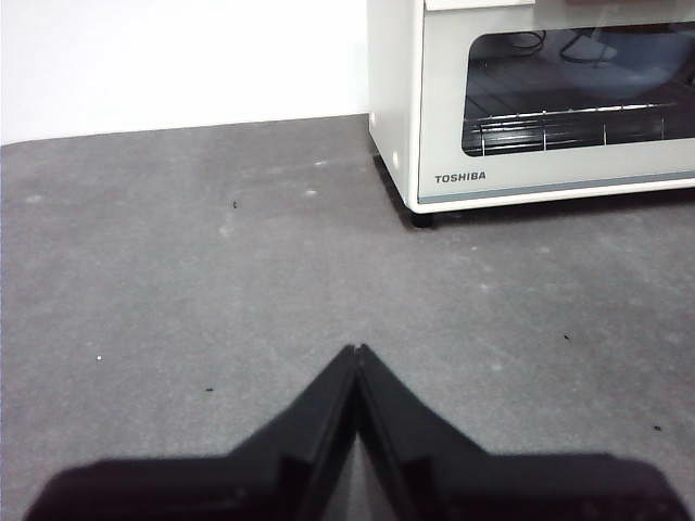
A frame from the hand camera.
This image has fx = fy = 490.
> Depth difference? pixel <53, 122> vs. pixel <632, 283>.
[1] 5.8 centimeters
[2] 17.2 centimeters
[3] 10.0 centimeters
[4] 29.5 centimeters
[4] 29.5 centimeters
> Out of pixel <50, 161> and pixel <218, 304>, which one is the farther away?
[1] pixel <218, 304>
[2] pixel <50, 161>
[2] pixel <50, 161>
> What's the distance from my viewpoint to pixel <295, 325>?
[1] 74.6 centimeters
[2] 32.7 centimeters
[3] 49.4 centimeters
[2] 32.7 centimeters
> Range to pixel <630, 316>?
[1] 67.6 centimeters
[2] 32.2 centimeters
[2] 32.2 centimeters
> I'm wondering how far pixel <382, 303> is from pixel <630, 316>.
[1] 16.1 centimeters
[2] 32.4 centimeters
[1] 16.1 centimeters
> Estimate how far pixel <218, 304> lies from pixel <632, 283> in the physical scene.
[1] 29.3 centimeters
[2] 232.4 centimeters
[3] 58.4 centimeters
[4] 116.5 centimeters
[1] 29.3 centimeters
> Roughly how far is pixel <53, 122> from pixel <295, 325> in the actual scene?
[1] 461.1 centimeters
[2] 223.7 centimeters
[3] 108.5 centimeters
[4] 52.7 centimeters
[4] 52.7 centimeters
